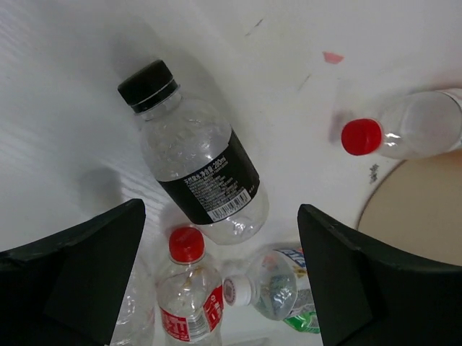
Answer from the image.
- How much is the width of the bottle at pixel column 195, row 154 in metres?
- 0.057 m
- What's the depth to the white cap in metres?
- 0.280 m
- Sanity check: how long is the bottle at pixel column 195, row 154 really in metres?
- 0.130 m
